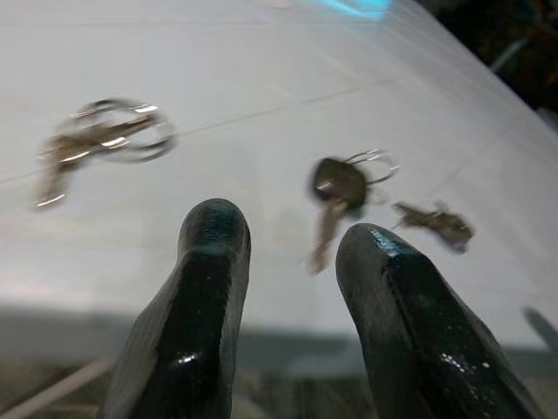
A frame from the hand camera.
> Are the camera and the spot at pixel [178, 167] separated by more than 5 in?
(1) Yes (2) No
1
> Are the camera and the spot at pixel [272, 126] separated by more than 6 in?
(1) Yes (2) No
1
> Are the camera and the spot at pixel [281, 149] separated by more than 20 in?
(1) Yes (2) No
2
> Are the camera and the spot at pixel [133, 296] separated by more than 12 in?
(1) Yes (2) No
2
